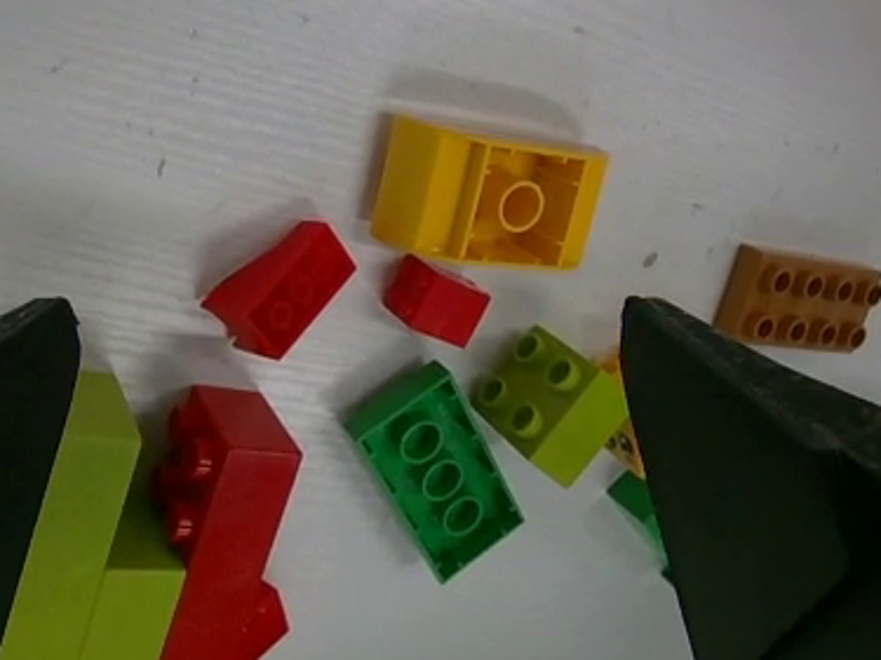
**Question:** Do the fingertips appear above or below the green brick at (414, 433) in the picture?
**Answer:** above

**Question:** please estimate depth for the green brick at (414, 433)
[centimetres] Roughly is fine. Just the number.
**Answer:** 26

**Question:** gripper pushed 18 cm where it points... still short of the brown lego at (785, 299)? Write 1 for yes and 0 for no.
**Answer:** 0

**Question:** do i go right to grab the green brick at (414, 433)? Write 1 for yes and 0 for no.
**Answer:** 1

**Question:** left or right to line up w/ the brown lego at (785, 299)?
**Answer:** right

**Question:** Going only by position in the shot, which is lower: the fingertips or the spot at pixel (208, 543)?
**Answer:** the spot at pixel (208, 543)

